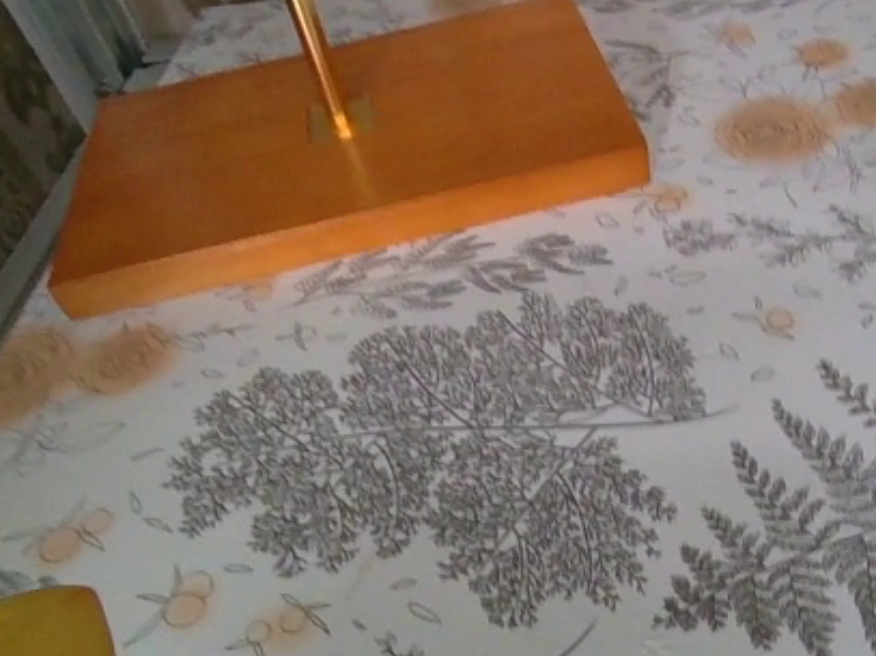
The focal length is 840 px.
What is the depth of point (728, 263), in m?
0.267
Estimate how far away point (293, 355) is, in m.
0.268
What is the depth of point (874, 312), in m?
0.244
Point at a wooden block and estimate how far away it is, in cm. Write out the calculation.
Location: (207, 186)
Endpoints: (70, 215), (617, 86)
Span in pixels = √((617 - 70)² + (215 - 86)²) = 562 px
True span ≈ 20.8 cm
Depth = focal length × true span / span in pixels = 840 × 20.8 / 562 = 31.1 cm
